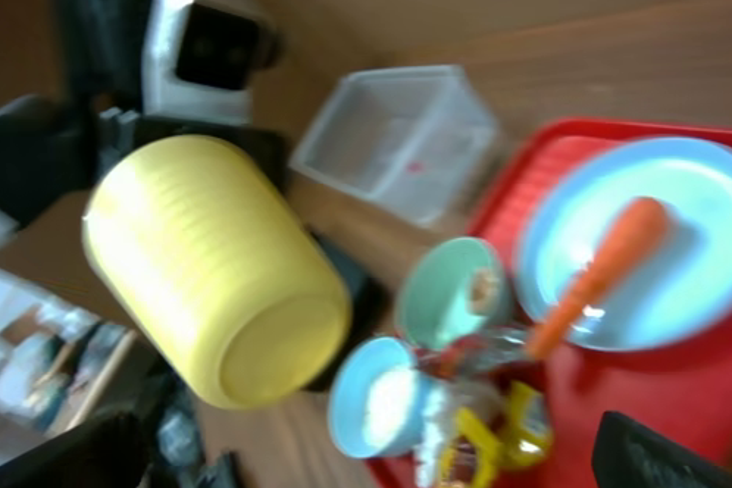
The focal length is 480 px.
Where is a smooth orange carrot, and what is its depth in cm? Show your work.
Pixel: (640, 228)
Endpoints: (537, 358), (661, 203)
Size in pixels = sqrt((661 - 537)^2 + (358 - 203)^2) = 198 px
Actual size: about 14.3 cm
Distance = focal length * actual size / size in pixels = 480 * 14.3 / 198 = 34.7 cm
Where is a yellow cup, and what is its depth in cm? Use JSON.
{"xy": [215, 269], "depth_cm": 14.1}
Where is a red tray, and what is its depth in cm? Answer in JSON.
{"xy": [695, 387], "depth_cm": 30.6}
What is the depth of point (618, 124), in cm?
43.4
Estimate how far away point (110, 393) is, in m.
1.855
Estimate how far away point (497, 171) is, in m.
0.555
